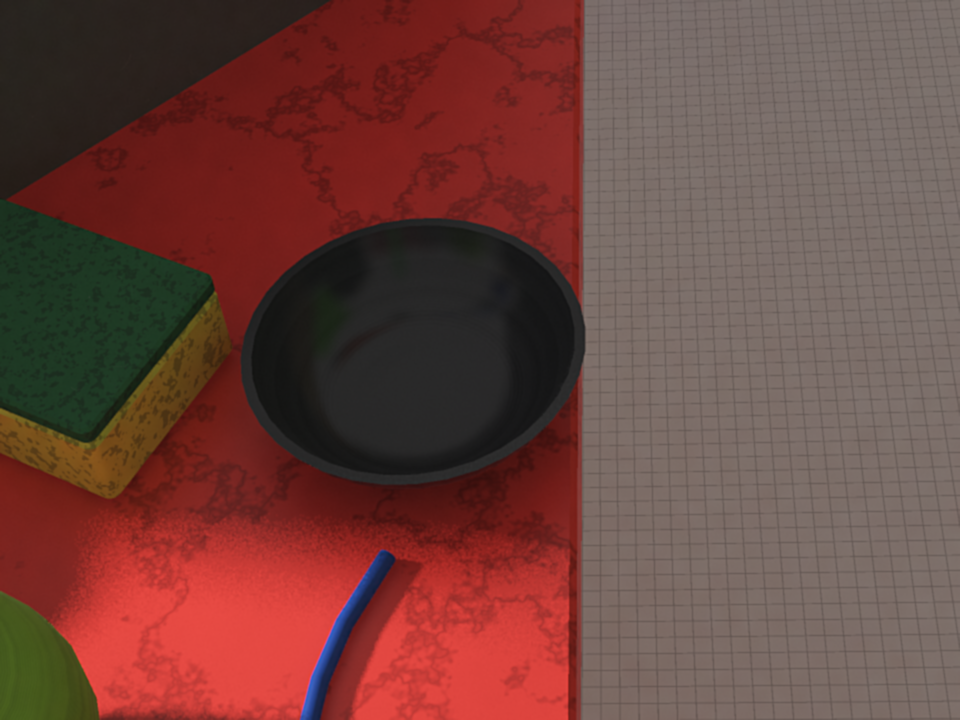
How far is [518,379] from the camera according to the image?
1.665ft

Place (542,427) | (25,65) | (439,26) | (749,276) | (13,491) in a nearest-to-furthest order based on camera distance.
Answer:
1. (542,427)
2. (13,491)
3. (25,65)
4. (439,26)
5. (749,276)

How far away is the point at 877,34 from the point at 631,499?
583 millimetres

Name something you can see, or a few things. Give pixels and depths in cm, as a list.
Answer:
- bowl (413, 352): 51.9 cm

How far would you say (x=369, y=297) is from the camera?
0.53 meters

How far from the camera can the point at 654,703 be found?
127.7 cm

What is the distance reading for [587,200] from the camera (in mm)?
1599

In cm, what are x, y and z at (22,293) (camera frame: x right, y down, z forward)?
(-12.9, -1.9, 50.8)

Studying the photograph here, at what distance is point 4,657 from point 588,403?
3.532 ft

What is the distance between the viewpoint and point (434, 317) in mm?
525

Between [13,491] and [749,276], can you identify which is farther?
[749,276]

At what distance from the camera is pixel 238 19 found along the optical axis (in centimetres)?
60.6

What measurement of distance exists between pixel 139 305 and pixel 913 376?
3.414 ft

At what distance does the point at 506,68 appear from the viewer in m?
0.60

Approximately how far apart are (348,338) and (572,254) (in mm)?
74

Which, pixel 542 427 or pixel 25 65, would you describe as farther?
pixel 25 65

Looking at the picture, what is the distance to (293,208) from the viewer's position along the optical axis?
1.858ft

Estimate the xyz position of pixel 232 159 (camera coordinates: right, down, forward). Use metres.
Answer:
(-0.080, -0.065, 0.583)
